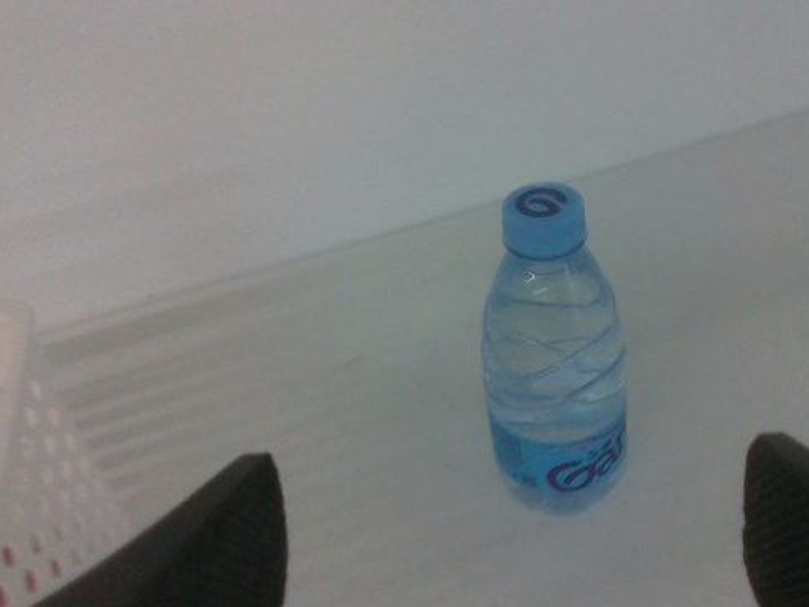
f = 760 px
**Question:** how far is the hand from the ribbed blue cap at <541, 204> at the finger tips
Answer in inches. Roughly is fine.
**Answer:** Around 7 inches.

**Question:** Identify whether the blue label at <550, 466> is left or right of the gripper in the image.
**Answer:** Right.

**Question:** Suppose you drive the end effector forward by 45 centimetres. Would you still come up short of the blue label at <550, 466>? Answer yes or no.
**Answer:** No.

